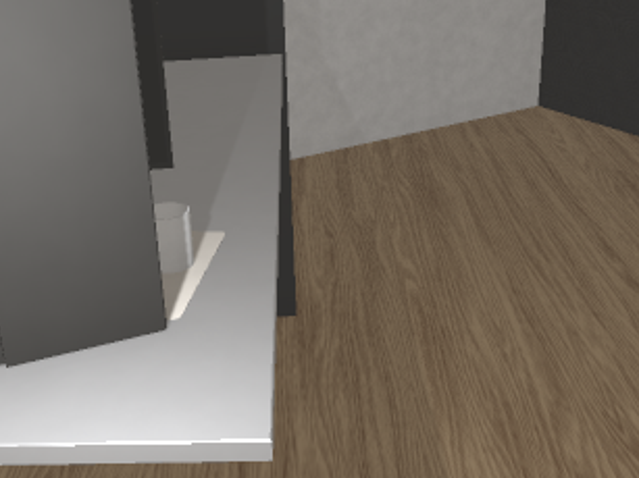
the mug near <173, 237> or the spot at pixel <71, 144> farther away - The mug near <173, 237>
closer: the spot at pixel <152, 125> or the spot at pixel <57, 296> - The spot at pixel <57, 296>
farther of the spot at pixel <175, 242> and the spot at pixel <46, 111> - The spot at pixel <175, 242>
farther one between the spot at pixel <105, 217> and the spot at pixel <159, 161> - The spot at pixel <159, 161>
Euclidean the spot at pixel <152, 125>–the mug near <173, 237> - 0.22 meters
the spot at pixel <71, 144> → the spot at pixel <175, 242> length - 0.32 meters
